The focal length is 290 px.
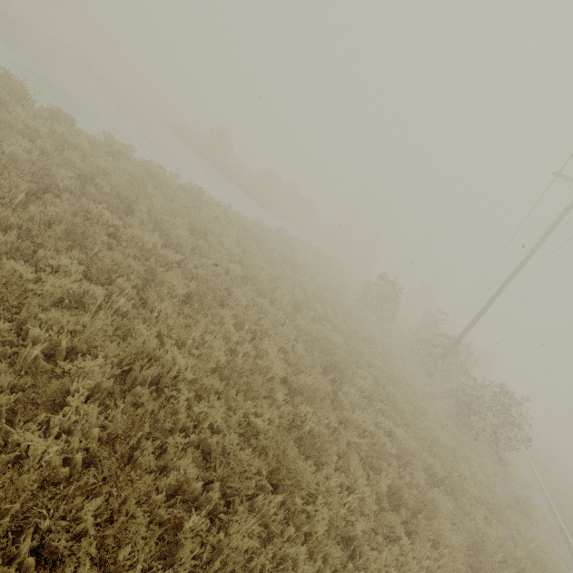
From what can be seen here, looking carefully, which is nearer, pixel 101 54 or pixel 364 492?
pixel 364 492

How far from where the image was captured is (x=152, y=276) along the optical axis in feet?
21.4

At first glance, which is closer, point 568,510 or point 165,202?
point 165,202

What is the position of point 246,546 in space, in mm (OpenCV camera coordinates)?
(-398, 2594, 2905)

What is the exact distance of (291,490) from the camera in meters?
4.28

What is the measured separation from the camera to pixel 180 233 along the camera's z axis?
8117mm

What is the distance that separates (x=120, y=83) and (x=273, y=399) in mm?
31609

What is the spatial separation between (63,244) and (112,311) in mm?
1367

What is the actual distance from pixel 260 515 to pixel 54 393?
9.34 ft

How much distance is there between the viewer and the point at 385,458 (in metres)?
6.86

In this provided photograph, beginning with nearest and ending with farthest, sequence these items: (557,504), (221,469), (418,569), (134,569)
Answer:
1. (134,569)
2. (221,469)
3. (418,569)
4. (557,504)

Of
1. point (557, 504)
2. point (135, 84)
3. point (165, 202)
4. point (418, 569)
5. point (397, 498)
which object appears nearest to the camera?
point (418, 569)

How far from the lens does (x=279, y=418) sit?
554 cm

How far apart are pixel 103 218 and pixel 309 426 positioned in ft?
19.3

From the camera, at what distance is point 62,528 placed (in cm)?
237

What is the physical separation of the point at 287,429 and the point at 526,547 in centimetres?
819

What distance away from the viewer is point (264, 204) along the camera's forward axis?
26.5 metres

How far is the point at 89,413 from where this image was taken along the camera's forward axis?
3.28 meters

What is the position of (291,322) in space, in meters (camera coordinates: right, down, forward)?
(0.17, 1.15, 9.18)

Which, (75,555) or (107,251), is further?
(107,251)

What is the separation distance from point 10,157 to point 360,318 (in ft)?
45.3
